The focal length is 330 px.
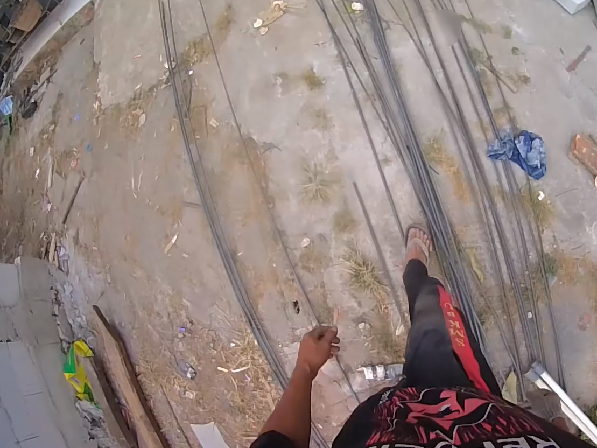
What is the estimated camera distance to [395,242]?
1.29 m

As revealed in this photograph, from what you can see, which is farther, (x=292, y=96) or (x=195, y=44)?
(x=195, y=44)

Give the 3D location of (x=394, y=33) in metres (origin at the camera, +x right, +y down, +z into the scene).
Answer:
(0.413, -0.894, 1.325)

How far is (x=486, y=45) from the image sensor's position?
3.848 ft

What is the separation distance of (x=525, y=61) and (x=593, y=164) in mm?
579

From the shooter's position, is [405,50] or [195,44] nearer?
[405,50]

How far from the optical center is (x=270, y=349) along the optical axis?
141.9cm

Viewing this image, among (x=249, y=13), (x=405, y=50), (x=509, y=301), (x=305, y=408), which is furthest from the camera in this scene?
(x=249, y=13)

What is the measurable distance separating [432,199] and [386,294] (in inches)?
16.81

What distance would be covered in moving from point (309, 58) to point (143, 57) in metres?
1.15

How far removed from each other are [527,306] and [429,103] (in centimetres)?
97.0

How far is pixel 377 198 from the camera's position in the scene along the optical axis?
1.32 m

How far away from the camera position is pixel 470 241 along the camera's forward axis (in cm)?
120.0

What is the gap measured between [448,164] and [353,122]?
1.459 feet

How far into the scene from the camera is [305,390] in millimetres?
558

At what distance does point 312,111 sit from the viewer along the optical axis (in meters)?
1.43

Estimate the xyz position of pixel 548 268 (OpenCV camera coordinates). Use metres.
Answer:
(1.009, 0.207, 1.075)

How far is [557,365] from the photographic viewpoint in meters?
1.02

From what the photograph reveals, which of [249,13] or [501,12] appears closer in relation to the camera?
[501,12]

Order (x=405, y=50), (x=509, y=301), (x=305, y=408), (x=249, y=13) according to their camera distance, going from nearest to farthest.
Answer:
(x=305, y=408)
(x=509, y=301)
(x=405, y=50)
(x=249, y=13)

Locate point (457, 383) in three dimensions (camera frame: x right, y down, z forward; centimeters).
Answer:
(27.2, 30.0, 50.6)

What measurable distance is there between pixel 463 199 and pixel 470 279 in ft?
1.09

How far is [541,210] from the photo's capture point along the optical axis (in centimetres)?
110.2
